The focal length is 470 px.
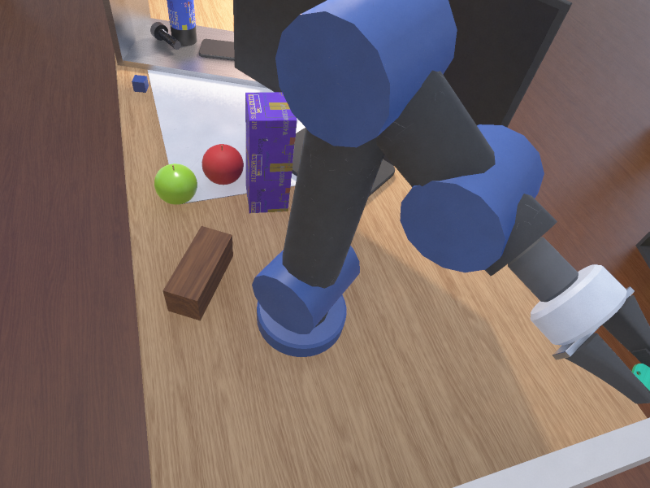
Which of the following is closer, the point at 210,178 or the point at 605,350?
the point at 605,350

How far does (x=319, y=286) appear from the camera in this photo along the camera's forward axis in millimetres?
594

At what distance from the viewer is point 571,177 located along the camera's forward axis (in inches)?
88.76

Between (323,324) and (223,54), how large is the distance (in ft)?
2.501

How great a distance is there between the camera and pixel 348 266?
63.3cm

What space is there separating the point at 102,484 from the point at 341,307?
3.072 ft

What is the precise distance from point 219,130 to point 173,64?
0.799 feet

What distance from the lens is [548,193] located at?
2.161 meters

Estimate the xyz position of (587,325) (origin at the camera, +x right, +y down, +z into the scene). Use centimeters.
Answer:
(22.3, 6.9, 39.8)

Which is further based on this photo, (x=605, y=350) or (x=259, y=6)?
(x=259, y=6)

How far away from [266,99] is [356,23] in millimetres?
443

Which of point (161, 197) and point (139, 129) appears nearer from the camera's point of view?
point (161, 197)

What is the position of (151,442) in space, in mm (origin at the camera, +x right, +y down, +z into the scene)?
(-219, 251, 592)

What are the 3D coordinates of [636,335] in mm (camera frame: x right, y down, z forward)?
(278, 82, 418)

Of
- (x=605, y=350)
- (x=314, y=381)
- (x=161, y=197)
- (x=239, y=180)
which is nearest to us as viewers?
(x=605, y=350)

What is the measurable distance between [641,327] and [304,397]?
0.415 metres

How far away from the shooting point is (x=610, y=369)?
403 millimetres

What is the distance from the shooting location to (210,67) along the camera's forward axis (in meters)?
1.098

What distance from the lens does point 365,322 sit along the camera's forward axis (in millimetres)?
741

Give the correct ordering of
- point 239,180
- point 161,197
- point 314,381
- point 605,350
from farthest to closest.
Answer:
point 239,180
point 161,197
point 314,381
point 605,350

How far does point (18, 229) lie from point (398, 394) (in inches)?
61.92

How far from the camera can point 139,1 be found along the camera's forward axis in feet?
3.668

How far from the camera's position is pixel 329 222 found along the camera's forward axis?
48.8cm
